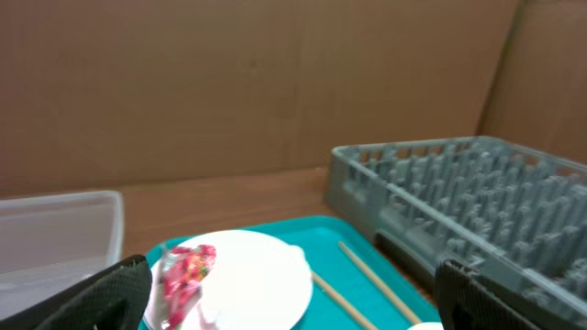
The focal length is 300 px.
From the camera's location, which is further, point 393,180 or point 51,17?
point 393,180

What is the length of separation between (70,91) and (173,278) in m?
0.377

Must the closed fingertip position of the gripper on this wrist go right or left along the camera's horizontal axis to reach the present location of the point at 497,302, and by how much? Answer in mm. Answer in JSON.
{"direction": "right", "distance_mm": 48}

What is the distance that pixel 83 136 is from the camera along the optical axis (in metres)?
0.513

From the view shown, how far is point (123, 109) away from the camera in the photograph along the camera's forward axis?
52.2 cm

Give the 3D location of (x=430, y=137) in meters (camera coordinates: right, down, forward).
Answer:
(0.403, -0.086, 0.879)

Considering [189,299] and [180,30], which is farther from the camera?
[180,30]

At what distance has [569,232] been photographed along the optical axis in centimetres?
49.0

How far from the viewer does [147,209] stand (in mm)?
498

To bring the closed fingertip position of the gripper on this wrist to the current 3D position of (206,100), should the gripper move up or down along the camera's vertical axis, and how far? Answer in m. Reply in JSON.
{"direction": "up", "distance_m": 0.160}

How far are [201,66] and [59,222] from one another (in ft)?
1.124

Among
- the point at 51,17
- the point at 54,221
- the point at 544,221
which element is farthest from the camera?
the point at 544,221

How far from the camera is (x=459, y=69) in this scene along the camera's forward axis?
82.0 cm

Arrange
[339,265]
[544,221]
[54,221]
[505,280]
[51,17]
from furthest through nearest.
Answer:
[544,221]
[51,17]
[339,265]
[54,221]
[505,280]

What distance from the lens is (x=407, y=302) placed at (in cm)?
35.2

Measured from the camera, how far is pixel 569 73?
766mm

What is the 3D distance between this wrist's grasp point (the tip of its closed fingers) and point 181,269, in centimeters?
28.3

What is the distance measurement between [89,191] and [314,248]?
421 millimetres

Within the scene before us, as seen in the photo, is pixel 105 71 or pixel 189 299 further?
pixel 105 71

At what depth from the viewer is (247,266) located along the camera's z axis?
1.259 ft

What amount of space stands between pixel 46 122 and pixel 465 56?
0.966 metres

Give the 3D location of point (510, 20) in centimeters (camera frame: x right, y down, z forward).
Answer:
(60.9, -41.1, 83.2)

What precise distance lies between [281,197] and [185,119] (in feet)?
0.777

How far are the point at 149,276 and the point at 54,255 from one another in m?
0.331

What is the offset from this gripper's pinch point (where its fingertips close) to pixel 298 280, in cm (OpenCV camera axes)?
(0.6, 10.4, 26.3)

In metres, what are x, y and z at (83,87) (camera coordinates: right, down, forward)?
(-0.349, -0.130, 0.486)

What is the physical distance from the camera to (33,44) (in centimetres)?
44.2
